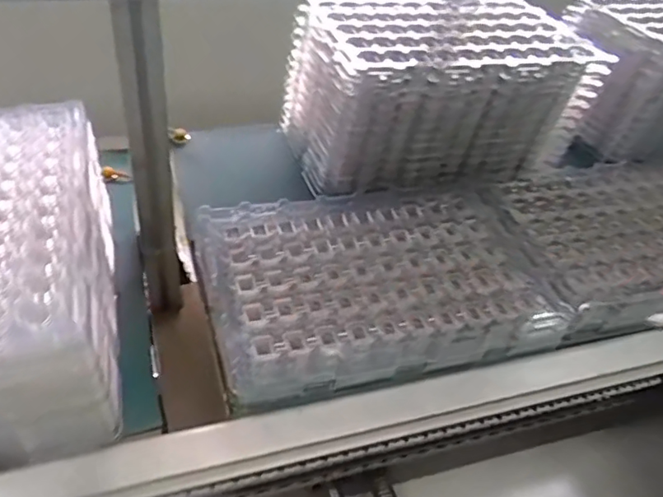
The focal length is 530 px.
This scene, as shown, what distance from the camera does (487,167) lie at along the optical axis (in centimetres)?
70.9

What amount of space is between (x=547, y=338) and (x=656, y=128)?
1.467ft

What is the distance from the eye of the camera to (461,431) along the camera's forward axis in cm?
49.3

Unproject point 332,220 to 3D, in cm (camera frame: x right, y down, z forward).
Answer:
(-0.2, -3.0, 58.7)

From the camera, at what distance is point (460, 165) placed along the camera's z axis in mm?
702

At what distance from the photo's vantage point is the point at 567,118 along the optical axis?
0.702m

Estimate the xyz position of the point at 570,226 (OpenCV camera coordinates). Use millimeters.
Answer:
(264, -25, 634)

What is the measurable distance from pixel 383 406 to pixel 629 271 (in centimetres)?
31.8

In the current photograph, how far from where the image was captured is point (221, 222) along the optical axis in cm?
56.5

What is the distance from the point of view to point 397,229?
0.591 metres

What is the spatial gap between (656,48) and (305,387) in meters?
0.648

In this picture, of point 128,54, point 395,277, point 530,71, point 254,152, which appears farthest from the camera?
point 254,152

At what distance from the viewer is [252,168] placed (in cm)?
72.9

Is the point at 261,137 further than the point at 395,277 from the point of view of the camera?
Yes

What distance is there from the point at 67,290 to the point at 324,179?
1.203 feet

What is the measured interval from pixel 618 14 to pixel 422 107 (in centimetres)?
38.3

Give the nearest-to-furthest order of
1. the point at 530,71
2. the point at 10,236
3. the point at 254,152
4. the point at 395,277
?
the point at 10,236 < the point at 395,277 < the point at 530,71 < the point at 254,152

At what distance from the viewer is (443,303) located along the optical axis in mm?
532

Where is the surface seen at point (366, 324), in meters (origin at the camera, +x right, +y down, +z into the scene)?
(0.030, 0.070, 0.494)

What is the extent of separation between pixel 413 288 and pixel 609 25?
54.0 cm

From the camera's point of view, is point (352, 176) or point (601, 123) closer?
point (352, 176)

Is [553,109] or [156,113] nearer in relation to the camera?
[156,113]

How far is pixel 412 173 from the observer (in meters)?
0.689
